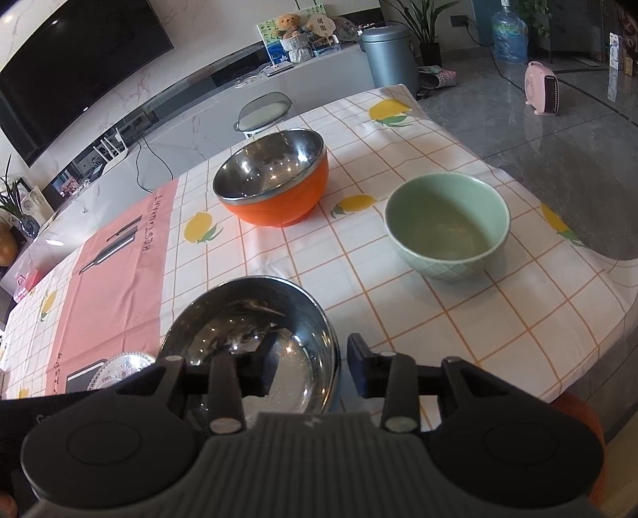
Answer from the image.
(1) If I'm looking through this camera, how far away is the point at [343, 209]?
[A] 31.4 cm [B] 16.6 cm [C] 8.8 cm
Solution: A
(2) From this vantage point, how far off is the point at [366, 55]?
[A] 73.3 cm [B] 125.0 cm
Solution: B
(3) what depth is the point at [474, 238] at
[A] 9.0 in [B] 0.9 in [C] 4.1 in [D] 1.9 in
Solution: A
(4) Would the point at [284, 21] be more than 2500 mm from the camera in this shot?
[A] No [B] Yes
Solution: A
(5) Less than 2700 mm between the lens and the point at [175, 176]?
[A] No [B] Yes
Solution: B
